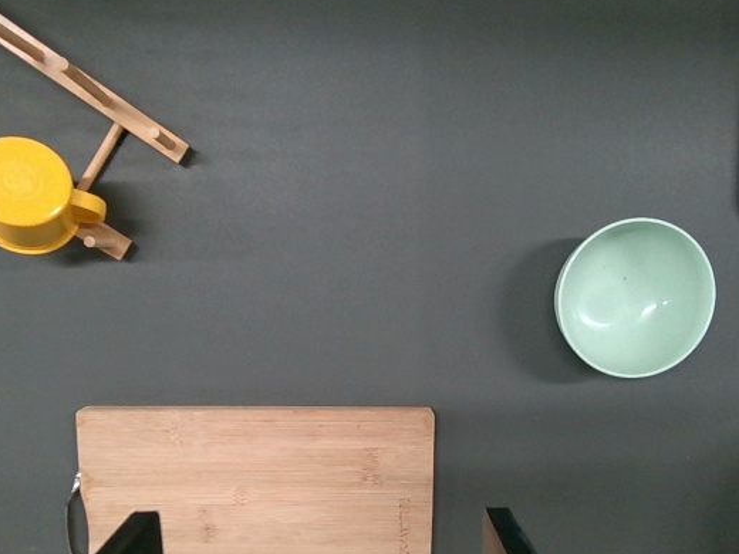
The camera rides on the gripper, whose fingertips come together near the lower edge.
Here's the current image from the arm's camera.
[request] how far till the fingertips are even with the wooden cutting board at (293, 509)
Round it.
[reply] About 0.34m
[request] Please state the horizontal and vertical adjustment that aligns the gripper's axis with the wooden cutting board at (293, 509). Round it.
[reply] 0.05m left and 0.13m down
